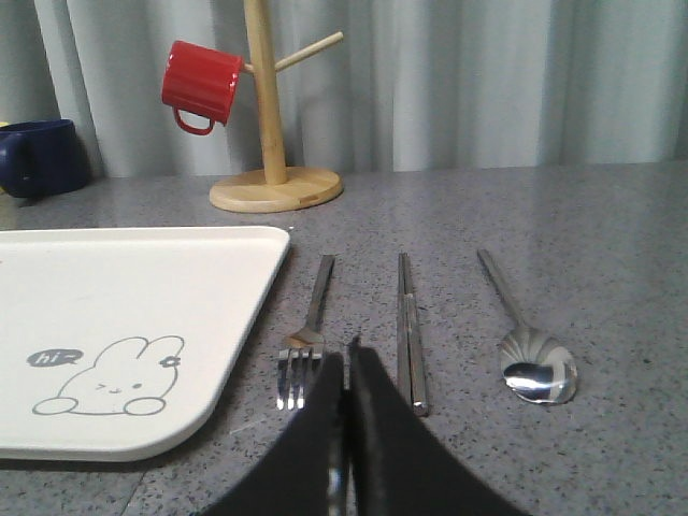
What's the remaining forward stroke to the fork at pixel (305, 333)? 16 centimetres
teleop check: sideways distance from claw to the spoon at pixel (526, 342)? 10 centimetres to the right
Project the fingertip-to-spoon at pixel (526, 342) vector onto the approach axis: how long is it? 16 centimetres
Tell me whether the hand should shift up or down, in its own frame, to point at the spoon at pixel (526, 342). down
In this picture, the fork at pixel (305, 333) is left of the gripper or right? left
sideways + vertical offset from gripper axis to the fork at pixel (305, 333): 2 centimetres to the left, then 8 centimetres down
